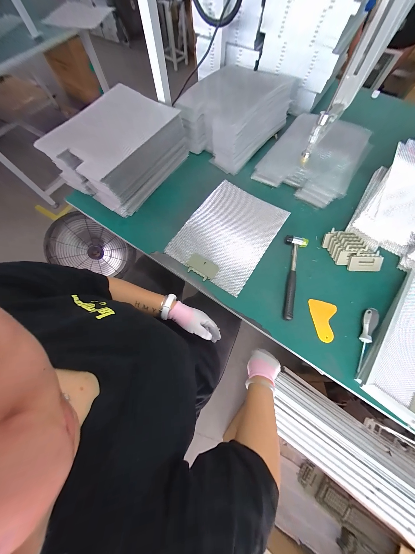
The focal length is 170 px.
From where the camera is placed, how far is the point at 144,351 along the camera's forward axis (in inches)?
10.58

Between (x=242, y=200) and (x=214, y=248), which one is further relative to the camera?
(x=242, y=200)

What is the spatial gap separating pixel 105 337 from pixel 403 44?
2.698 metres

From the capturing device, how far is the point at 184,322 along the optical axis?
0.459m

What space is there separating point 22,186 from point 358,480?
2.306 m

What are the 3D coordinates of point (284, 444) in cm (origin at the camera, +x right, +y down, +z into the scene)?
(31.1, 67.2, 70.4)

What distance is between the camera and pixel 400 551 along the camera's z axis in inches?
21.94

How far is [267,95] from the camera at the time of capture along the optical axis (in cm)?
52.6

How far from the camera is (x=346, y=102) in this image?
200mm

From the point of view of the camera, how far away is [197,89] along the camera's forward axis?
1.931ft

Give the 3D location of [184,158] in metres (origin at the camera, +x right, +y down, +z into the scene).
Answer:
(-0.086, -0.438, 0.645)

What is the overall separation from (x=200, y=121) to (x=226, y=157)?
0.154 metres

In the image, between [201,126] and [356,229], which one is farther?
[201,126]

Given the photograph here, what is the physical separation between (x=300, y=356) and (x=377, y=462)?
15.08 inches

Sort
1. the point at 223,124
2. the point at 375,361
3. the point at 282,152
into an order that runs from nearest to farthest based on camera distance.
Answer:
the point at 375,361
the point at 223,124
the point at 282,152

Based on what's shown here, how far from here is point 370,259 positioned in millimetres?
483

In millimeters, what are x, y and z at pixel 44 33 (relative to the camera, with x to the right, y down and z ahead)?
(-918, -1367, 985)

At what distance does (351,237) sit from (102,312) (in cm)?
63.2

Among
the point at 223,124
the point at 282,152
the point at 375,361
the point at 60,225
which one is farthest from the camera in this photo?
the point at 60,225

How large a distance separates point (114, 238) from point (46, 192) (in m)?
0.894

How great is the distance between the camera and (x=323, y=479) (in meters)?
0.646

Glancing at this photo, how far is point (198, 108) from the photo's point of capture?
580 millimetres

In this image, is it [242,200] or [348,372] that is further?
[242,200]
